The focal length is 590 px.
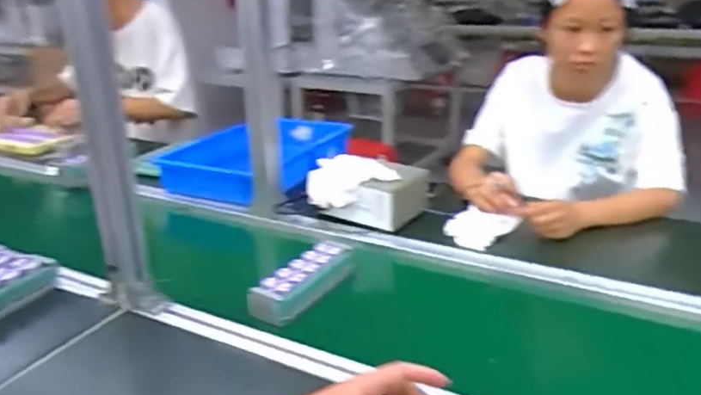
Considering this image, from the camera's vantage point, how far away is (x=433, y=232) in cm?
103.4

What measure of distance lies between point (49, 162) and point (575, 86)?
1210mm

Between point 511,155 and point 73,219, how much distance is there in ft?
3.24

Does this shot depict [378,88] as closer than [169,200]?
No

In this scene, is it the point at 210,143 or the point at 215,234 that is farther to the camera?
the point at 210,143

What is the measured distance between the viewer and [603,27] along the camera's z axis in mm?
1043

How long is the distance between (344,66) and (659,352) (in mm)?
2197

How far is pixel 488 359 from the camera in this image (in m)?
1.05

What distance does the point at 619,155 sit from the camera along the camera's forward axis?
1.19 m

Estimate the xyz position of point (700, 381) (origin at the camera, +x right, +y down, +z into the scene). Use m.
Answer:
(0.504, 0.265, 0.861)

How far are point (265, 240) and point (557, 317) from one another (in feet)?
1.79

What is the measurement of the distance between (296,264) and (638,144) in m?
0.75

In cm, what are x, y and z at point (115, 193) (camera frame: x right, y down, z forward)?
(-30.9, -0.6, 77.3)

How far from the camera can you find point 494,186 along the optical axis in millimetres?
1022

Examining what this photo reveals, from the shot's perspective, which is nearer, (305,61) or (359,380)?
(359,380)

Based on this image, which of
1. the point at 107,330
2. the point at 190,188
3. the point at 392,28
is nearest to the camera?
the point at 107,330

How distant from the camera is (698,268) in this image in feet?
3.56

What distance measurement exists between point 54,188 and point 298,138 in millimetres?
585

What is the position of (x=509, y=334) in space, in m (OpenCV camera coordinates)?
(0.268, 0.231, 1.004)

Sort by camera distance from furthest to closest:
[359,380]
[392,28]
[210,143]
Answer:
[392,28] → [210,143] → [359,380]

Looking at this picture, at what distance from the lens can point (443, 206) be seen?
1182 mm

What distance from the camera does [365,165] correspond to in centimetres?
108.8

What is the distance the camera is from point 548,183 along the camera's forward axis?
4.274 ft
